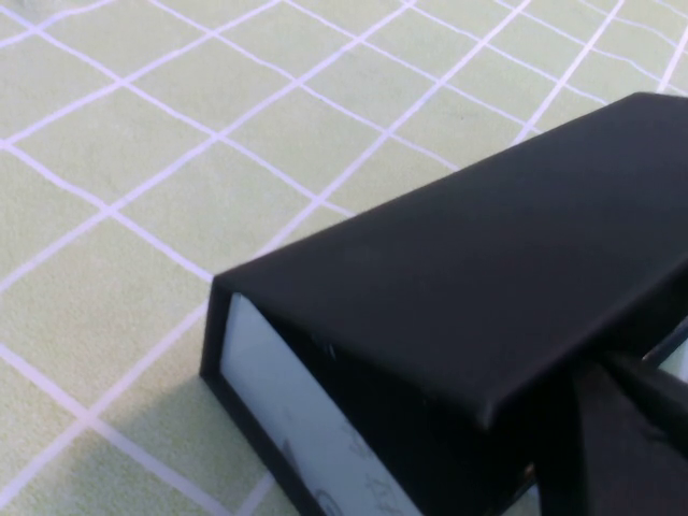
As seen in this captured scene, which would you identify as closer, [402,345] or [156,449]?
[402,345]

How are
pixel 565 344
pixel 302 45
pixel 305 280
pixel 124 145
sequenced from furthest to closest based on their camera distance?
pixel 302 45 → pixel 124 145 → pixel 305 280 → pixel 565 344

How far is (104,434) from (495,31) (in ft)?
0.83

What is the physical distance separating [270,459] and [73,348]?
0.05m

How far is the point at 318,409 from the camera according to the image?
0.397 ft

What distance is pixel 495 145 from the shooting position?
245 millimetres

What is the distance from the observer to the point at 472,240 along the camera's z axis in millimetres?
135

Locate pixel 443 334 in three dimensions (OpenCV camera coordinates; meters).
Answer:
(0.017, 0.011, 0.106)

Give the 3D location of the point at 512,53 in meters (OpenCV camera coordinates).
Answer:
(0.078, -0.097, 0.296)

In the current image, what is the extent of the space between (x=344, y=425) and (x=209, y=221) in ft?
0.30

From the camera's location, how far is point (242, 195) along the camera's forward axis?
19.7 cm

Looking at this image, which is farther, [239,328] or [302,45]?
[302,45]

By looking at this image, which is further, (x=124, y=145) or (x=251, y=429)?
(x=124, y=145)

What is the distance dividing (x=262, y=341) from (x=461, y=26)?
8.91 inches

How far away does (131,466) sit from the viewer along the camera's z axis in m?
0.14

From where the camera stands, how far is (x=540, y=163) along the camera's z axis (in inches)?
6.62

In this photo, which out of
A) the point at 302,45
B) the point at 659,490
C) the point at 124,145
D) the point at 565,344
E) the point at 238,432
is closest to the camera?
the point at 659,490

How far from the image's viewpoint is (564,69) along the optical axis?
11.70 inches

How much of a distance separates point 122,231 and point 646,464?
14.0cm

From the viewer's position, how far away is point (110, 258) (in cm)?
17.1

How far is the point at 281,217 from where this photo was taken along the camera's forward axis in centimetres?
19.5

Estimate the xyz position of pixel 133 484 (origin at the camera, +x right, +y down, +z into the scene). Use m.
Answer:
(-0.043, 0.045, 0.135)
